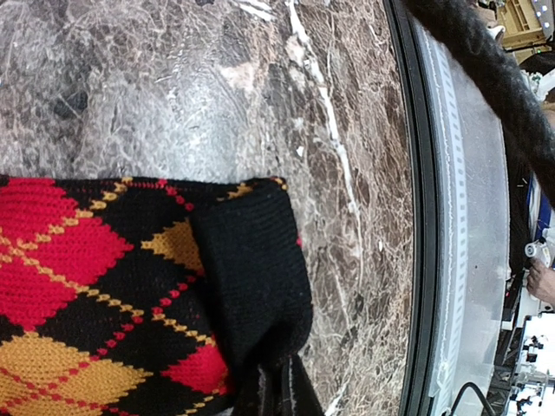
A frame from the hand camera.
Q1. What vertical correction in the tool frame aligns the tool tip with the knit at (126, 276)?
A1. In the wrist view, the vertical jog that puts the tool tip in line with the knit at (126, 276) is 4.5 centimetres up.

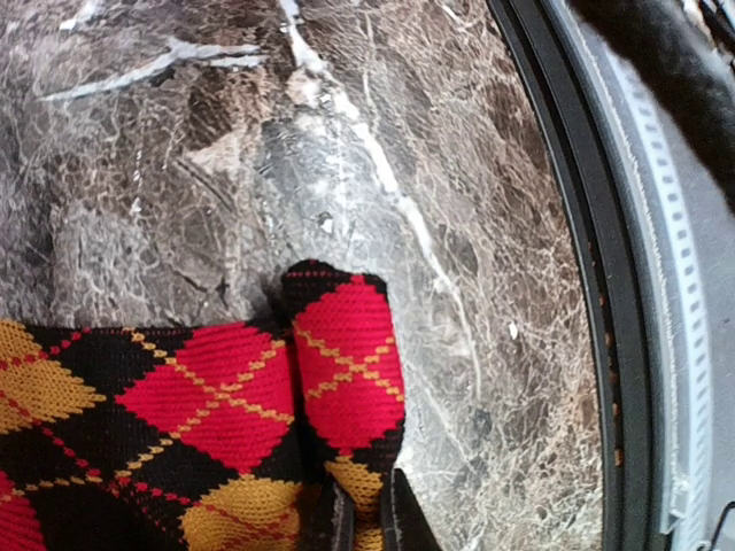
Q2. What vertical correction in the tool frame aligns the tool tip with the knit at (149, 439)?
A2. In the wrist view, the vertical jog that puts the tool tip in line with the knit at (149, 439) is 2.2 centimetres up.

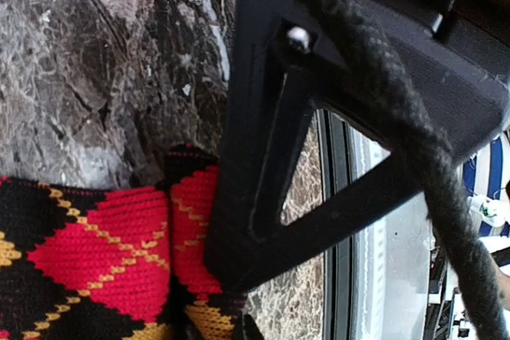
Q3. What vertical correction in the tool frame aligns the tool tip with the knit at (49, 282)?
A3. In the wrist view, the vertical jog that puts the tool tip in line with the knit at (49, 282) is 3.3 centimetres up.

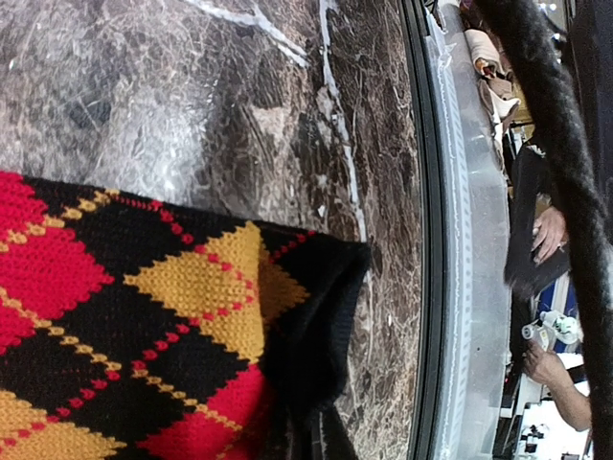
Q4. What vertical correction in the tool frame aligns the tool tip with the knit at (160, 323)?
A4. In the wrist view, the vertical jog that puts the tool tip in line with the knit at (160, 323) is 4.4 centimetres up.

